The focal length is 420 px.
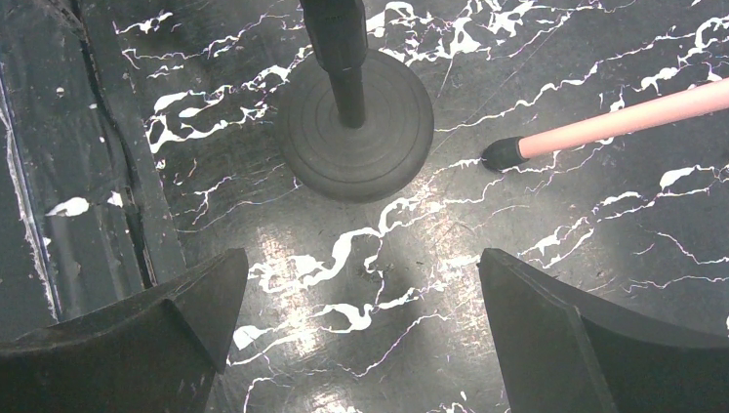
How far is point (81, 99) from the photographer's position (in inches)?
12.45

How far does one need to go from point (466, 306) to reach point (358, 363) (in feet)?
0.268

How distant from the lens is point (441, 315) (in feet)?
0.928

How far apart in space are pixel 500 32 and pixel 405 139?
0.350 ft

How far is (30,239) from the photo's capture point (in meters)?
0.299

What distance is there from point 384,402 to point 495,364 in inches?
3.02

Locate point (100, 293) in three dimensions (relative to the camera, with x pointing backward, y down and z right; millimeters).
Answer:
(-296, 61, -186)

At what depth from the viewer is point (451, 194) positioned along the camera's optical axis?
293 mm

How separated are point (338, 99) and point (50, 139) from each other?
23.0 cm

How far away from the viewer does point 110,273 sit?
0.978ft

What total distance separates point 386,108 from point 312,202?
0.085m

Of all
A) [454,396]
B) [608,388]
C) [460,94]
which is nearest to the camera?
[608,388]

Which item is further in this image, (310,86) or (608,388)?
(310,86)

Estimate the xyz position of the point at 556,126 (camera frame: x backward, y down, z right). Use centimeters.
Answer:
(-29.6, -5.7, 13.6)

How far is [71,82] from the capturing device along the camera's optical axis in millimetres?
318

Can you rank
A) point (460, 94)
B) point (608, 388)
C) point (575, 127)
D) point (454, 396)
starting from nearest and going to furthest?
point (608, 388)
point (575, 127)
point (454, 396)
point (460, 94)

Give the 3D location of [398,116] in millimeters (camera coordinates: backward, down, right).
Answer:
(-301, -64, 24)

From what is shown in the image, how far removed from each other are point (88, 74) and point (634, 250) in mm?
415

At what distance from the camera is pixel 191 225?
0.298 metres

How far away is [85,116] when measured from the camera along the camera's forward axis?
31.4 cm

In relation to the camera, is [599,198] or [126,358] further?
[599,198]

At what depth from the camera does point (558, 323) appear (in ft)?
0.289

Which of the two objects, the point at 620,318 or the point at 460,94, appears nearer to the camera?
the point at 620,318
